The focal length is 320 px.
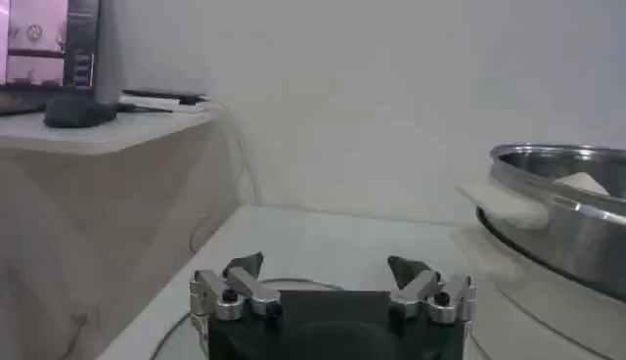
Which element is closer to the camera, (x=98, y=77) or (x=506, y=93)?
(x=506, y=93)

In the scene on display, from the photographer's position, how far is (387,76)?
622 millimetres

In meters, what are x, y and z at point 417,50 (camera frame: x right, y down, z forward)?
(0.193, -0.251, 0.602)

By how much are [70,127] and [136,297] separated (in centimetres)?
58.0

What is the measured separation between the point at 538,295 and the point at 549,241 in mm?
54

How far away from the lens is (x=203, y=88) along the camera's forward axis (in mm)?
685

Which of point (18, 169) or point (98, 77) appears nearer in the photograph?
point (98, 77)

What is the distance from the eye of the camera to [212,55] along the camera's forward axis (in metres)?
0.67

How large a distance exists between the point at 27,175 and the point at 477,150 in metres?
1.06

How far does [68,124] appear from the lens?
17.03 inches

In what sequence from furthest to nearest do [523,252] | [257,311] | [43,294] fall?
[43,294]
[523,252]
[257,311]

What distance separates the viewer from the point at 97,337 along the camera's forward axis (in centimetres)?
91.4

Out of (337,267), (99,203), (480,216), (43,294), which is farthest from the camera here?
(43,294)

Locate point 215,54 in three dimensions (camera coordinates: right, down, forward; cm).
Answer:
(-20.3, -26.8, 66.4)

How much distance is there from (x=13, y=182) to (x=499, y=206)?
1076 millimetres

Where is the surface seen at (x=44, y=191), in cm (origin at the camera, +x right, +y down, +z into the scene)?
(-68.3, 1.8, 81.1)

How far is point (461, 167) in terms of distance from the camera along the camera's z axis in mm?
641

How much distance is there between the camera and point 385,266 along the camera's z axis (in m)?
0.51

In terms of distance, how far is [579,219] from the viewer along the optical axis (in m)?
0.25

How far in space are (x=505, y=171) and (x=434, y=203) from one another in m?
0.35

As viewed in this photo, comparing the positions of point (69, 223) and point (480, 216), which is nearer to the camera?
point (480, 216)

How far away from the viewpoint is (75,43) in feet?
2.19

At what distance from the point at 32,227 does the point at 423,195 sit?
0.99 meters
